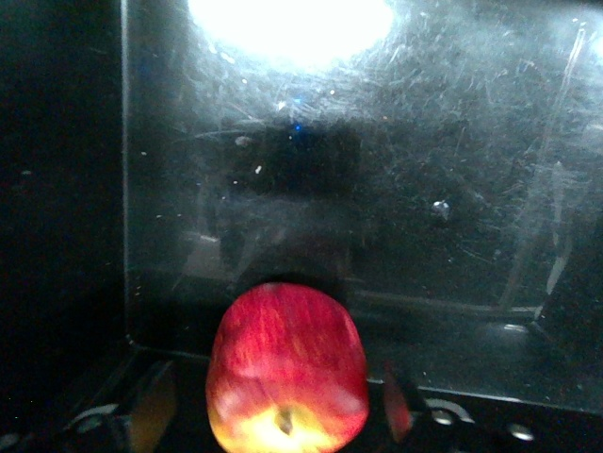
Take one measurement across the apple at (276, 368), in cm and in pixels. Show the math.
Actual size ≈ 6.6 cm
Endpoints: (209, 368), (366, 368)
Size in pixels = 366 - 209 = 157 px
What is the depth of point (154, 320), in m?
0.201
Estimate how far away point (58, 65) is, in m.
0.127
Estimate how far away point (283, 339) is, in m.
0.144
